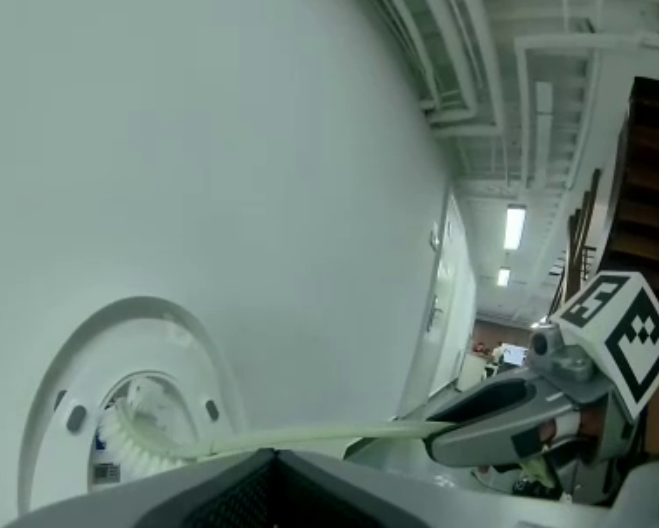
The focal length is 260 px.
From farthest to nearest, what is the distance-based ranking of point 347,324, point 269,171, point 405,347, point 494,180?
point 494,180
point 405,347
point 347,324
point 269,171

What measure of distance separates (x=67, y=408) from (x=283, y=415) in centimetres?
67.9

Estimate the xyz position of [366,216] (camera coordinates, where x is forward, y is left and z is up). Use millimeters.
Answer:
(1112, -152, 192)

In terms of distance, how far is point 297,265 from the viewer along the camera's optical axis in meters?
0.765

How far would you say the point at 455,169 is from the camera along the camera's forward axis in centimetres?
263.2

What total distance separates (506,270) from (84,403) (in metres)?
6.028

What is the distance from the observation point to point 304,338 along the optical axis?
0.818 m

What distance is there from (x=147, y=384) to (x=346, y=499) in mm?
424

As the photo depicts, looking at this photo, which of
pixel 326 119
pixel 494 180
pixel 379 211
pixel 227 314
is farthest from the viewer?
pixel 494 180

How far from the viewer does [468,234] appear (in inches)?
145.54

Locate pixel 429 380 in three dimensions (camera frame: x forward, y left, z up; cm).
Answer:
(282.2, -119.7, -127.6)

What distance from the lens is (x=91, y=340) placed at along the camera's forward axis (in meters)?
0.271

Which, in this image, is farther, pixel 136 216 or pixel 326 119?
pixel 326 119

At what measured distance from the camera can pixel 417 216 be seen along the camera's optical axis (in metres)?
1.698

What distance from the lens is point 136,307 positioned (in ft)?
1.113

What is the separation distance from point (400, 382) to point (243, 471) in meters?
1.999

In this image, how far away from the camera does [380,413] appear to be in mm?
1601

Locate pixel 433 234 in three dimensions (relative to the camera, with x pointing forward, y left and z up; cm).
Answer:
(204.8, -78.3, 23.8)

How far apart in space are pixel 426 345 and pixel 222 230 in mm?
2263

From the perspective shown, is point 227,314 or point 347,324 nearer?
point 227,314

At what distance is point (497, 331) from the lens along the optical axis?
5762mm

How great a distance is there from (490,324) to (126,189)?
7.119 metres

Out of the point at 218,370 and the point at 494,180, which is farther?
the point at 494,180
